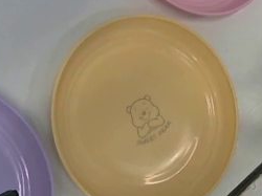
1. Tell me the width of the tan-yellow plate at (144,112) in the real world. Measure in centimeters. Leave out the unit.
19.9
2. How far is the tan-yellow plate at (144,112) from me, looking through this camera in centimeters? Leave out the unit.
42.0
